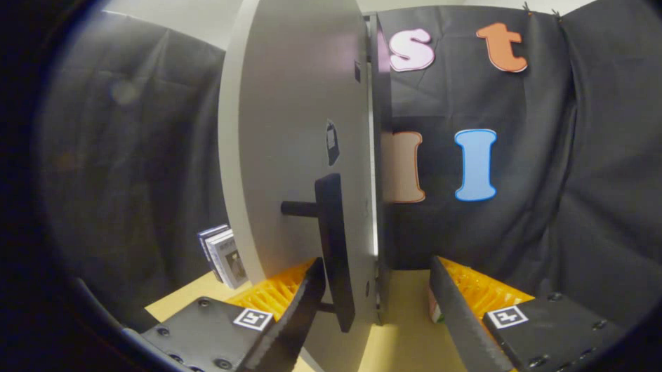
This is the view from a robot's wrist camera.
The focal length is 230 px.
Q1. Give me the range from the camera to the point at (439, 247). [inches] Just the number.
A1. 34.2

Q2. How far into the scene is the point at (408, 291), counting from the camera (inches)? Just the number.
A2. 29.1

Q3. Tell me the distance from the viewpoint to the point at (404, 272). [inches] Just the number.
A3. 34.8

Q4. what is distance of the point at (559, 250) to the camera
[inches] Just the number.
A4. 22.3

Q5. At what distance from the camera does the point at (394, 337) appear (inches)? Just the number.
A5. 20.2

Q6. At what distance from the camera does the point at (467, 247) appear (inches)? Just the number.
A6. 32.2

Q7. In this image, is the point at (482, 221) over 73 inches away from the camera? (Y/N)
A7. N.

